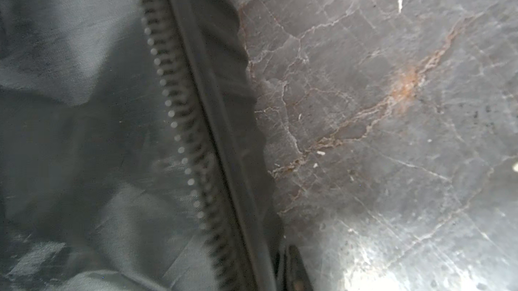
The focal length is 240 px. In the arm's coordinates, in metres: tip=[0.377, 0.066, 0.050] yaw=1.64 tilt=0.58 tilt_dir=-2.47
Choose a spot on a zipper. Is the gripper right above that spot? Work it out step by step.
Zipper: pixel (242, 282)
Going straight down, the gripper lands at: (309, 215)
Error right in the image: about 0.002 m
Error up in the image: about 0.010 m (as if seen from straight overhead; perspective puts the point's pixel below the landing spot)
Image right, in the arm's axes = (cos(yaw), sin(yaw)) = (cos(1.64), sin(1.64)) = (-0.069, 0.998)
Image up, in the arm's axes = (-sin(yaw), cos(yaw)) = (-0.998, -0.069)
Move = error right * image right + error up * image up = 0.002 * (-0.069, 0.998) + 0.010 * (-0.998, -0.069) = (-0.010, 0.001) m
Target = tip + move = (0.377, 0.066) + (-0.010, 0.001) = (0.367, 0.067) m
Distance to move = sqrt((-0.010)^2 + 0.001^2) = 0.010 m
Lined up (within 0.02 m)? 0.010 < 0.02, so yes
